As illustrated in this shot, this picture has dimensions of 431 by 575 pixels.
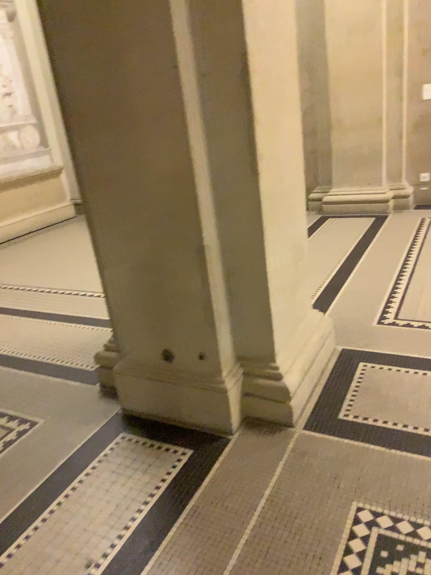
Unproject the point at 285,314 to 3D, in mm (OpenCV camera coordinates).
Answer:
(324, 153, 2184)

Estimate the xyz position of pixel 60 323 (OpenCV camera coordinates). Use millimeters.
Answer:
(-1108, 304, 3426)

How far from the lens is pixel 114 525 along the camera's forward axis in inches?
66.2

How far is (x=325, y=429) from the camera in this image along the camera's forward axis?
2014 mm

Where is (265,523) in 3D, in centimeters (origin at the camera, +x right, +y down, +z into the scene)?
(17, 82, 161)

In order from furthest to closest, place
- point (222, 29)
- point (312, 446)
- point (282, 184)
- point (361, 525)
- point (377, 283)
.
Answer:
1. point (377, 283)
2. point (282, 184)
3. point (312, 446)
4. point (222, 29)
5. point (361, 525)

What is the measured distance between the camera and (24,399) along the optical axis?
2562 millimetres

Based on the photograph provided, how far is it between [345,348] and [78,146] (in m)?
1.72

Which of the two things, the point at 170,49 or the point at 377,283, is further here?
the point at 377,283

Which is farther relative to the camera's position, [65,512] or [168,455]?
[168,455]

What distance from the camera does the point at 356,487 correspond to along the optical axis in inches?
66.9

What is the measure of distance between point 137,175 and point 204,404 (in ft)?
3.26

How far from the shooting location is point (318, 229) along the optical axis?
4.95 m

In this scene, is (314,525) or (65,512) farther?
(65,512)

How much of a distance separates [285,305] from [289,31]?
1.20 metres

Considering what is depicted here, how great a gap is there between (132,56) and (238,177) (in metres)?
0.56

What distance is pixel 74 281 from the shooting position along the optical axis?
436 centimetres

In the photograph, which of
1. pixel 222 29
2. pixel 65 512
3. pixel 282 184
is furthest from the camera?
pixel 282 184

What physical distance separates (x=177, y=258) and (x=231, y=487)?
0.89 meters

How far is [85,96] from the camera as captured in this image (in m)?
1.78

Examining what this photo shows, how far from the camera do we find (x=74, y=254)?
16.4 feet

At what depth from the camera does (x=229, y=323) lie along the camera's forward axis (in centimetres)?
206

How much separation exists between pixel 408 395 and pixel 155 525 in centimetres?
123
